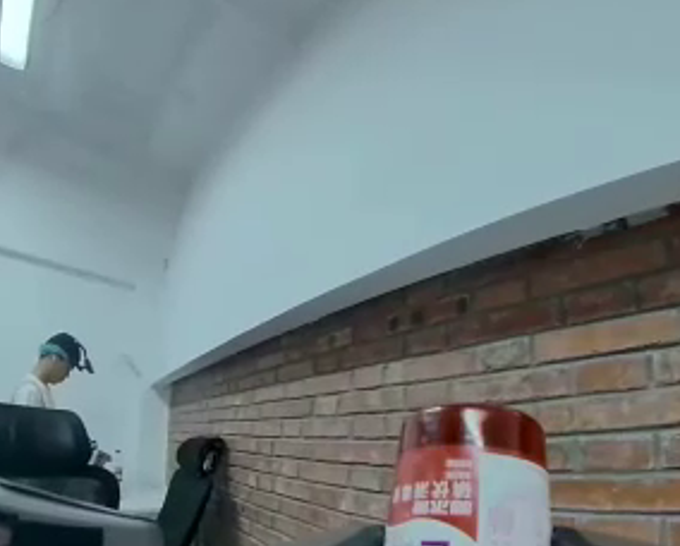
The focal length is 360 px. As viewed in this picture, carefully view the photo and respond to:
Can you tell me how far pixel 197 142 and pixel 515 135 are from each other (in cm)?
301.5

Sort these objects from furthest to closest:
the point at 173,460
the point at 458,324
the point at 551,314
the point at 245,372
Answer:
the point at 173,460
the point at 245,372
the point at 458,324
the point at 551,314

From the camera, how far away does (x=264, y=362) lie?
53.31 inches

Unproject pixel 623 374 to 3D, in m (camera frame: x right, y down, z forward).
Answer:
(0.391, 0.132, 0.388)

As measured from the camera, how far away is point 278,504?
40.25 inches

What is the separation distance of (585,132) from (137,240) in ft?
10.790

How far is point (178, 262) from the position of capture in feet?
8.716

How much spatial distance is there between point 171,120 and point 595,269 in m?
3.145

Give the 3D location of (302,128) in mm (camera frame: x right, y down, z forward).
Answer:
(-147, -518, 1356)

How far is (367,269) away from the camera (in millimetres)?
730

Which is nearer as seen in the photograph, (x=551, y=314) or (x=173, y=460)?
(x=551, y=314)

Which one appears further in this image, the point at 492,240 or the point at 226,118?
the point at 226,118

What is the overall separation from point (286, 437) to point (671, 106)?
120.8 cm

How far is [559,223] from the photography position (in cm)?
48.1

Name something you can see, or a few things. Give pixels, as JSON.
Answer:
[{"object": "cap", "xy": [63, 348]}]

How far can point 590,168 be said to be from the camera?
1.330 ft

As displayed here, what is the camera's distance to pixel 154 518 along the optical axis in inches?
59.95

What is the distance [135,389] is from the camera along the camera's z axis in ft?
8.588
